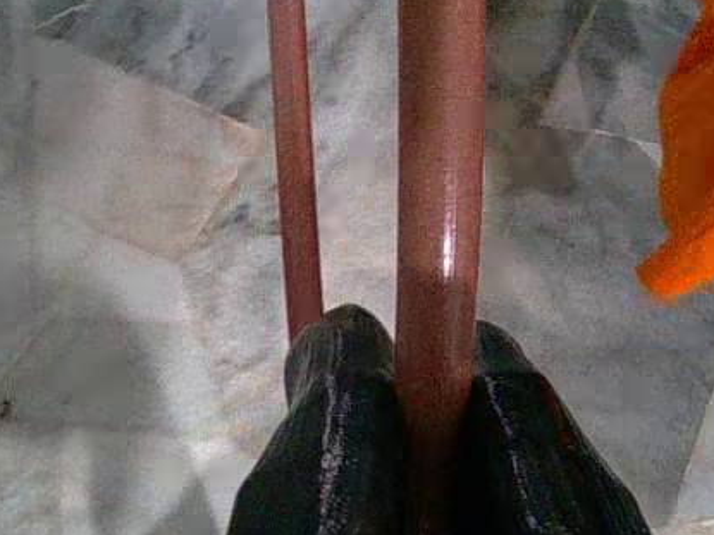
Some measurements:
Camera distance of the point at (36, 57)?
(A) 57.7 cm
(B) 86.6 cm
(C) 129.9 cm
B
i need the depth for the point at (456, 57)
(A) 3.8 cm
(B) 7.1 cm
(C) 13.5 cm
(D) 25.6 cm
B
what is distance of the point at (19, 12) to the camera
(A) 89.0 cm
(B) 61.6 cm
A
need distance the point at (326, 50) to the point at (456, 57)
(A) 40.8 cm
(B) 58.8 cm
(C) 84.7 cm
C
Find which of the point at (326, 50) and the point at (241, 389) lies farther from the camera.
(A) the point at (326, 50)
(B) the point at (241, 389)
A
